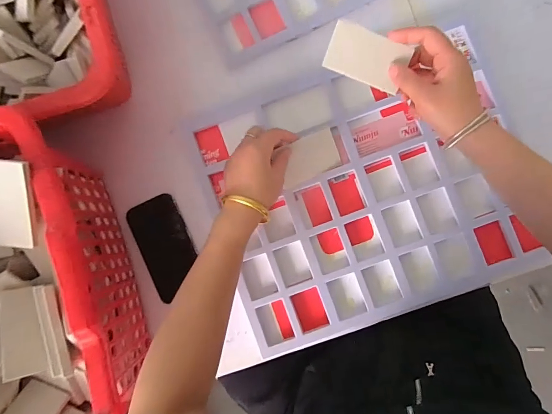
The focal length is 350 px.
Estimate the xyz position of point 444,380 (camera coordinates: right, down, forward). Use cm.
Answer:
(20.3, 20.8, 40.7)

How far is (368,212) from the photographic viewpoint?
47.5 centimetres

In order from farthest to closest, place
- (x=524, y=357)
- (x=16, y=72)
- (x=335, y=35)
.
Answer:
1. (x=524, y=357)
2. (x=16, y=72)
3. (x=335, y=35)

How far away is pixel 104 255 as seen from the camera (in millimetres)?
470

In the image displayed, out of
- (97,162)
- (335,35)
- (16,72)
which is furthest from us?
(97,162)

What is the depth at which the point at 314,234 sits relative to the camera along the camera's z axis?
0.480 meters

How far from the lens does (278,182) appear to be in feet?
1.414

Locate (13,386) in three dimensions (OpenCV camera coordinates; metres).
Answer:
(-0.285, 0.196, 0.417)

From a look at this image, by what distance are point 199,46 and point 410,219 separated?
0.418m

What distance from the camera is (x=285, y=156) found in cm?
45.1

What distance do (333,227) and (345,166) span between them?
0.286 feet

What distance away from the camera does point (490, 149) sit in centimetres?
33.0

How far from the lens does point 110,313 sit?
43.6cm

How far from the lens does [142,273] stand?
54.5cm

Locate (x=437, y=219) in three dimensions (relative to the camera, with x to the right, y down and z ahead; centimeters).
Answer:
(22.1, 1.7, 46.0)

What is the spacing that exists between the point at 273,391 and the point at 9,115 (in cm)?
49.0

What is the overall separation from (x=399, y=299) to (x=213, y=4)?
496 mm

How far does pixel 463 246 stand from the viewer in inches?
17.62

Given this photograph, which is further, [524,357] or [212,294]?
[524,357]

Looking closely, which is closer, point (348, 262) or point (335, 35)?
point (335, 35)

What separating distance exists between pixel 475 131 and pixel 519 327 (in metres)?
1.124

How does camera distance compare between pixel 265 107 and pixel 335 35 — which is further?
pixel 265 107

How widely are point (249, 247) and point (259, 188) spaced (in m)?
0.120
